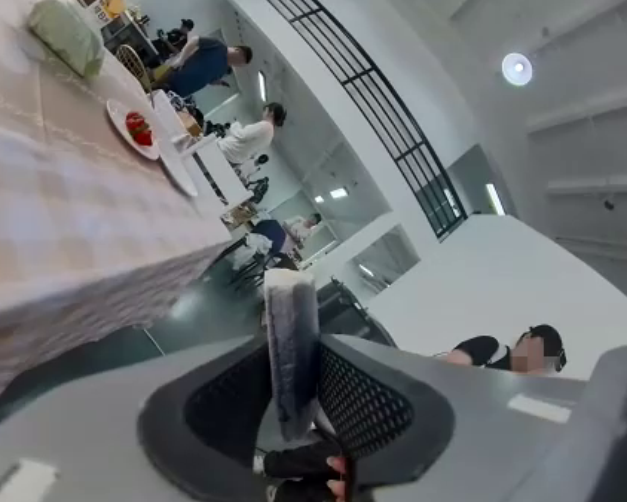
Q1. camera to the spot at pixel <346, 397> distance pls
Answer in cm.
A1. ~8.6 cm

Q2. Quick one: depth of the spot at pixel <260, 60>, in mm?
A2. ~3605 mm

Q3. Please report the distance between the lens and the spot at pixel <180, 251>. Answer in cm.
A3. ~29.6 cm

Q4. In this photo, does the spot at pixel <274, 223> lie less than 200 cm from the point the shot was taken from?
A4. nope

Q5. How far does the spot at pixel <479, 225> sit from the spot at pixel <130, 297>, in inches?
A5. ~165.1 in

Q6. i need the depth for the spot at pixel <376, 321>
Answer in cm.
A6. ~189.3 cm

